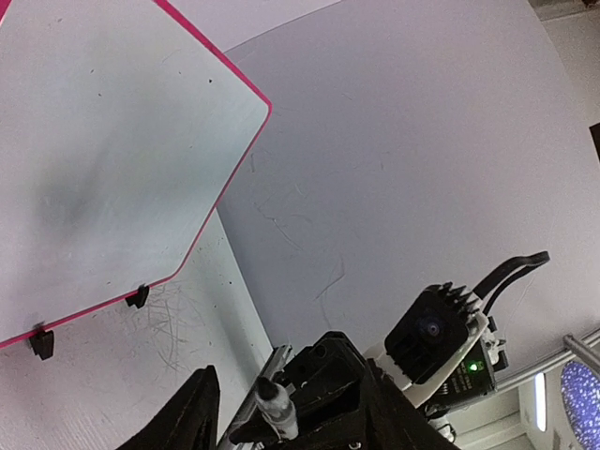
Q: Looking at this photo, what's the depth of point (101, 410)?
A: Around 25.4 centimetres
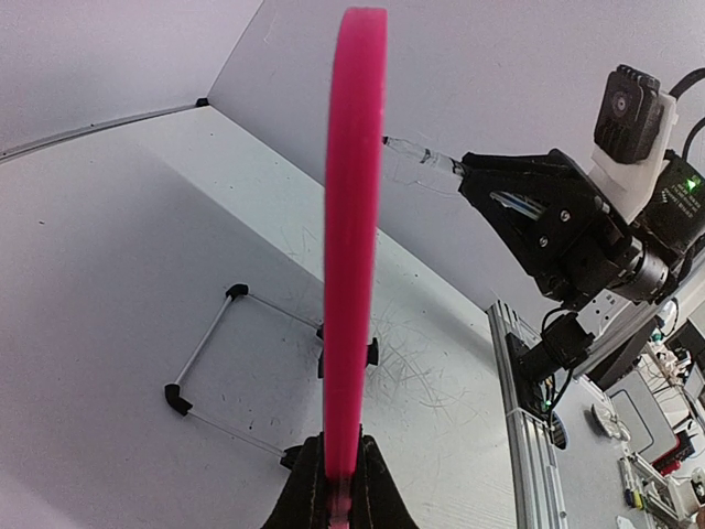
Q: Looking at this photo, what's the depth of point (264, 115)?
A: Around 69.1 centimetres
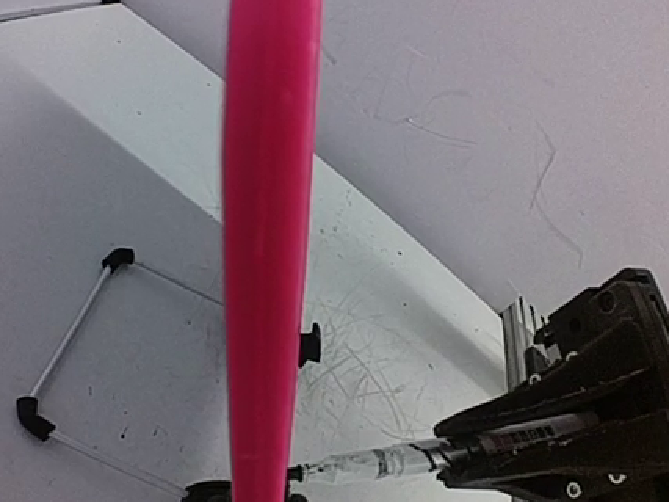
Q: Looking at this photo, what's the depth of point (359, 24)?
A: Around 63.6 centimetres
